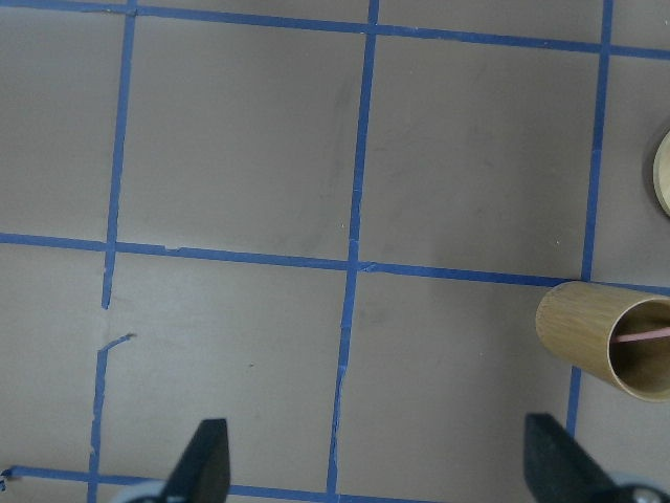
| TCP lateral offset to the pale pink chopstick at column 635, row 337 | Right 24.1cm |
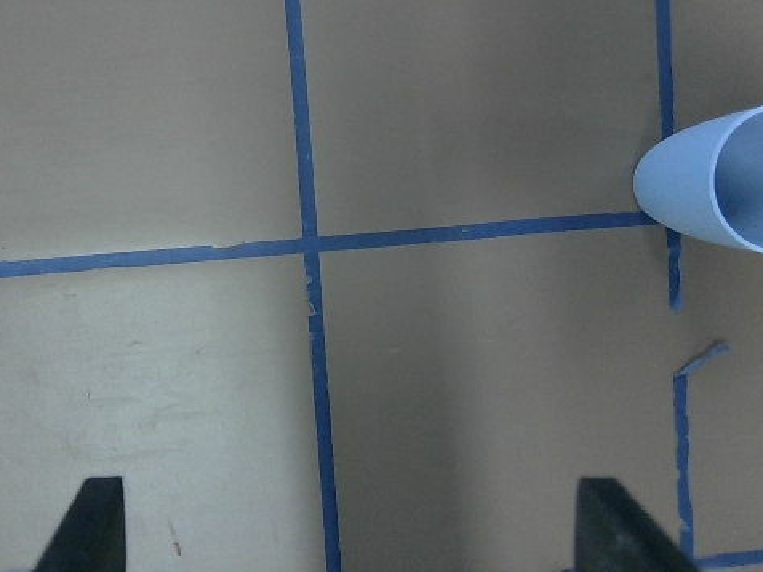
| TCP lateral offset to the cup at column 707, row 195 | Right 20.8cm |
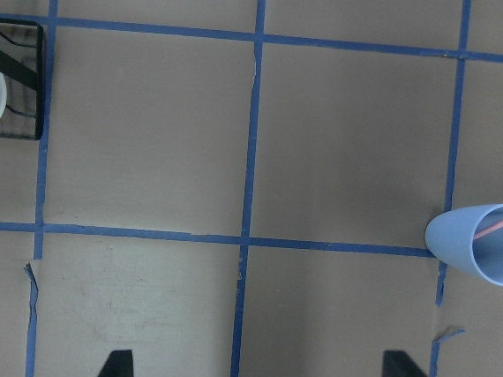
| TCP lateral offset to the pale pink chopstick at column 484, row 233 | Right 25.7cm |
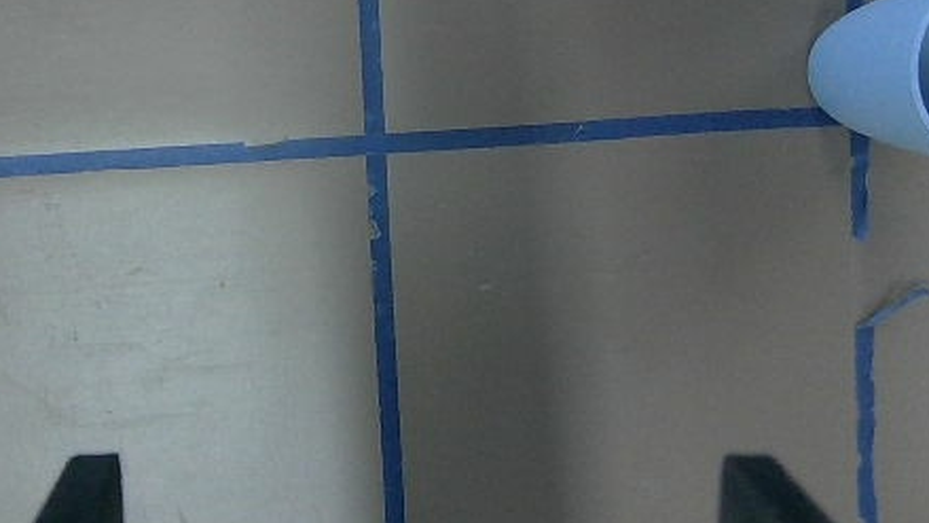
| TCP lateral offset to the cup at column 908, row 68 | Right 21.1cm |
